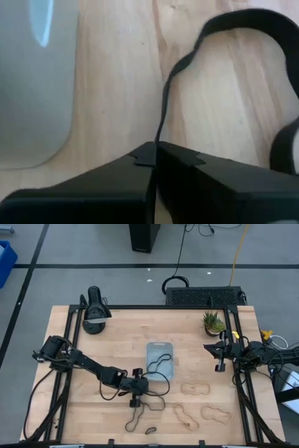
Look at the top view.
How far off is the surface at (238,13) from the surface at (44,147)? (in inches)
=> about 5.3 in
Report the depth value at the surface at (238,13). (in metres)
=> about 0.128 m
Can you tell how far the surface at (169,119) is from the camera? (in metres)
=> about 0.112 m
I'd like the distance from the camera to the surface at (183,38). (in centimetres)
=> about 12.7 cm
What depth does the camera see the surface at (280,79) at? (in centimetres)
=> about 12.3 cm
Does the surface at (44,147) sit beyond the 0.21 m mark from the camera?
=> no
